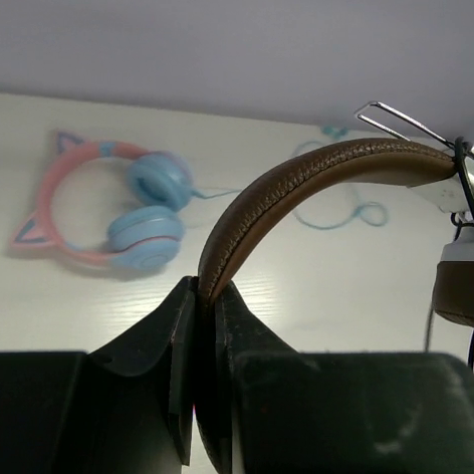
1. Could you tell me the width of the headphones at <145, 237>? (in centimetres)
Approximately 17.5cm.
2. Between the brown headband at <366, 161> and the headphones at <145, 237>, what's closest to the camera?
The brown headband is closer to the camera.
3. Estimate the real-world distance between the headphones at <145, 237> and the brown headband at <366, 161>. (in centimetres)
I get 34.1cm.
